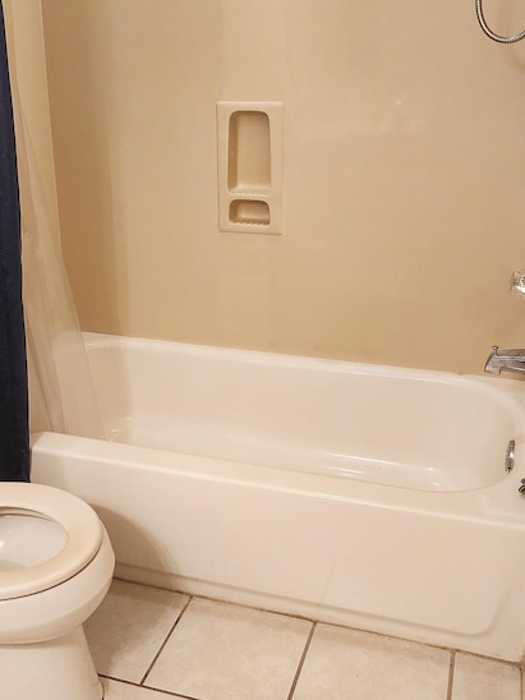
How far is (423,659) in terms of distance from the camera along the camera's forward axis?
185 centimetres

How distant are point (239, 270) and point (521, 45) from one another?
106 cm

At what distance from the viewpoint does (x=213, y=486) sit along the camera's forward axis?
6.09 feet

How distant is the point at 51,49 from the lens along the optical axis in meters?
2.41

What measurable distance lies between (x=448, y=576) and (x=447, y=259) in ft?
3.09

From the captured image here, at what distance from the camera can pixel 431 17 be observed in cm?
206

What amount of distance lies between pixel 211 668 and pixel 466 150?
1514 mm

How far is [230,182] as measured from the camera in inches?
94.1

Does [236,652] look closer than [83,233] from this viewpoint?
Yes

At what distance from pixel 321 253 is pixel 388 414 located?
0.54m

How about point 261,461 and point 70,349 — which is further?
point 261,461

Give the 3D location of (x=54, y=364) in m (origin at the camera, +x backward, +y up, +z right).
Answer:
(-2.04, -0.04, -0.56)

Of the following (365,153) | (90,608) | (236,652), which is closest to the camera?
(90,608)

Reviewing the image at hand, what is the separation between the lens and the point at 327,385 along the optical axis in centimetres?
244

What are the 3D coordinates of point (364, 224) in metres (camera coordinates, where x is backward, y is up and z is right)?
(-2.32, 0.38, 0.31)

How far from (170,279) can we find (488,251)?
102cm

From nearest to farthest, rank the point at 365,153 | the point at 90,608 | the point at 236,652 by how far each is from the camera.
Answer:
the point at 90,608 < the point at 236,652 < the point at 365,153

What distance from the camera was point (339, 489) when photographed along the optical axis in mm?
1801

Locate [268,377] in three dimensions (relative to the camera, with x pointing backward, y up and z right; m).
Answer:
(-2.50, -0.09, 0.02)

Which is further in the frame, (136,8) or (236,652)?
(136,8)

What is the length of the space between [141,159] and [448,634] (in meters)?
1.64

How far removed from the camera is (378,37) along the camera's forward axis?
83.5 inches

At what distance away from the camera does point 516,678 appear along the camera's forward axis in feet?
5.90
